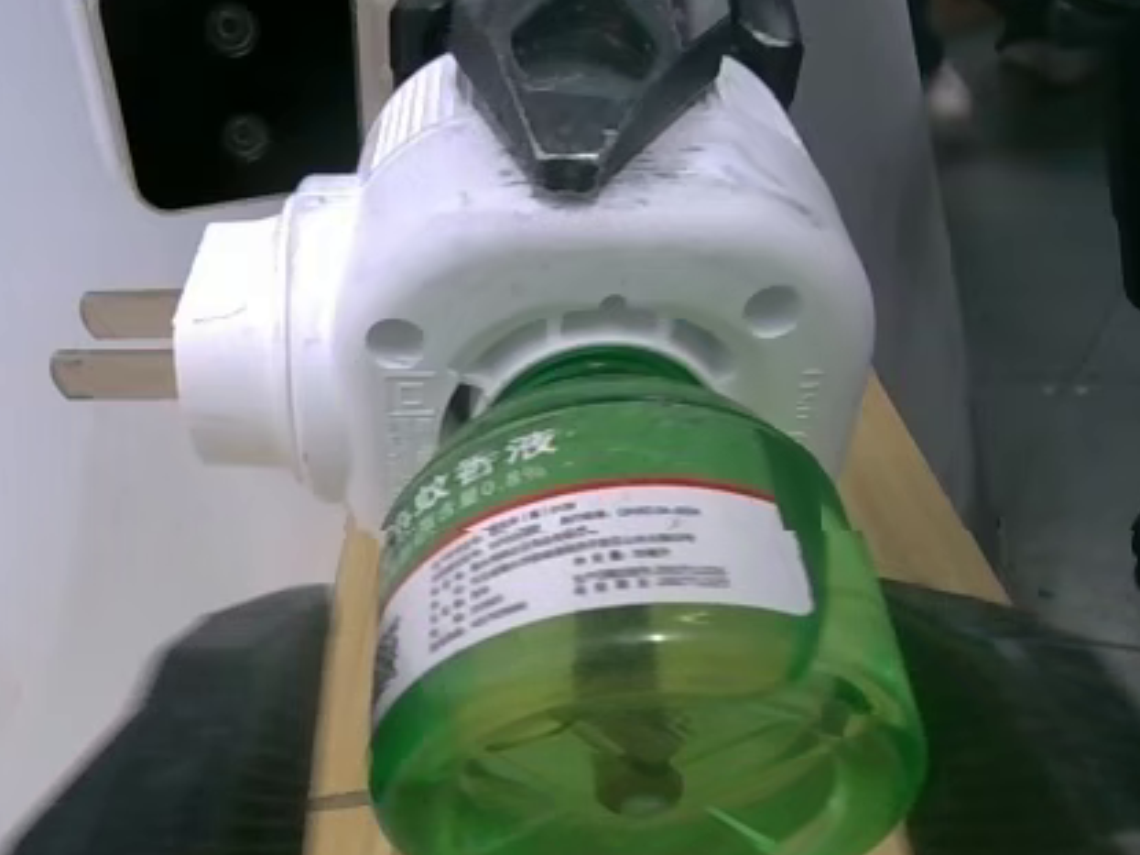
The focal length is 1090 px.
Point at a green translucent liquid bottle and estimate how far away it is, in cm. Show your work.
Position in the image: (649, 716)
Edge pixels: (380, 633), (891, 633)
Size in pixels = 891 - 380 = 511 px
True size ≈ 3.7 cm
Distance from the camera = focal length · true size / size in pixels = 1090 · 3.7 / 511 = 7.9 cm
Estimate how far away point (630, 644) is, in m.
0.070
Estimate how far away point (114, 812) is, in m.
0.065
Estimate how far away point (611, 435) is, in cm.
8.0
